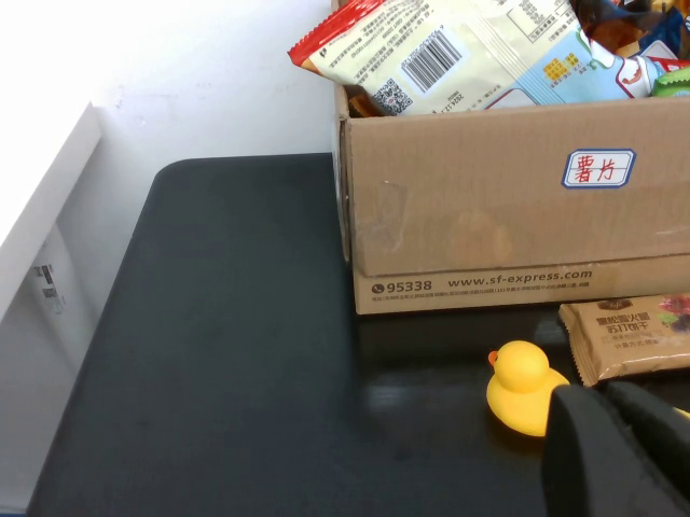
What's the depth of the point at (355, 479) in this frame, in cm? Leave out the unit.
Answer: 30.8
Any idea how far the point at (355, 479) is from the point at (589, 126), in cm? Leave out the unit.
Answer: 20.3
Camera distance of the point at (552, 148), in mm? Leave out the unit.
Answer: 323
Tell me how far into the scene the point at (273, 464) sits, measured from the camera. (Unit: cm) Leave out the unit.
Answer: 31.7
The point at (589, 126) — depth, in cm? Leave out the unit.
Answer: 31.6
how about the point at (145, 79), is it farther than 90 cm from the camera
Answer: No.
